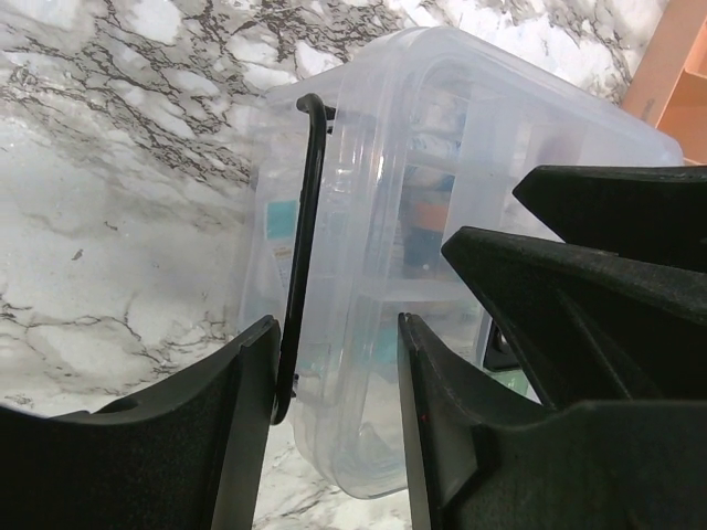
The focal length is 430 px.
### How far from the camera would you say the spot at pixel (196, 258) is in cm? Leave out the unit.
23.6

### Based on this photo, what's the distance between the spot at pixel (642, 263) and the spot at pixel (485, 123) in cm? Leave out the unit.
7.3

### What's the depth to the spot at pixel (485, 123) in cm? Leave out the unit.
14.9

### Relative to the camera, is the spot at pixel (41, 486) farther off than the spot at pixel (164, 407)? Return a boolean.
False

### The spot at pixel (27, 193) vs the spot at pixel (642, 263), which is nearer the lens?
spot at pixel (642, 263)

